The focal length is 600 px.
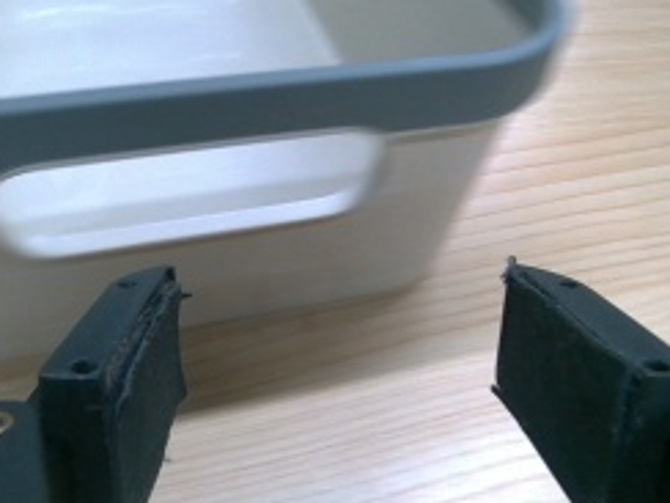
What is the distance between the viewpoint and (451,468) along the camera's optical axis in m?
0.165

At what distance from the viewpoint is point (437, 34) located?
19.3 centimetres

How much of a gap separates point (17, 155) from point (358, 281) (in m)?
0.112

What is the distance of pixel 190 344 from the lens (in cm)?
18.0

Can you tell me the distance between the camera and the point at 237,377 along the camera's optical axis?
0.174 meters

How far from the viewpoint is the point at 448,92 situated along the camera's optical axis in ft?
0.413

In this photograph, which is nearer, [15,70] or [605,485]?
[605,485]

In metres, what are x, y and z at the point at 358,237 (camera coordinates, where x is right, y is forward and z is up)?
(0.006, 0.168, 0.004)

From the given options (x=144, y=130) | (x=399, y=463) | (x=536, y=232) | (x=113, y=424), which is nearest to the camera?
(x=113, y=424)

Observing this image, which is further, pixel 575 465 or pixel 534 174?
pixel 534 174

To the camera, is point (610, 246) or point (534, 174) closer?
point (610, 246)

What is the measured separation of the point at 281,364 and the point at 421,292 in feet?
0.183

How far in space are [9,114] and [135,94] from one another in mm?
21

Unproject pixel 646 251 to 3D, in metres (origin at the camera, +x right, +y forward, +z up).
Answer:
(0.115, 0.233, 0.000)

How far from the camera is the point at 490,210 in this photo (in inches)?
9.36

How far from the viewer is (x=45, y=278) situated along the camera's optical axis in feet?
0.450

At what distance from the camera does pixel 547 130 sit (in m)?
0.278

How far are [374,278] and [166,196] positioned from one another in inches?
3.41

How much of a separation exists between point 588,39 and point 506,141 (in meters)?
0.116

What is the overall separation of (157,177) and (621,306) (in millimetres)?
174

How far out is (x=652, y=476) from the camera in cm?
7.5

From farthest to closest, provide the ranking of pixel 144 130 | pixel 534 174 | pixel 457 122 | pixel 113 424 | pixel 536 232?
pixel 534 174, pixel 536 232, pixel 457 122, pixel 144 130, pixel 113 424

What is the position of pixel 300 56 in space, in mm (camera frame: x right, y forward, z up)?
(-17, 287, 93)
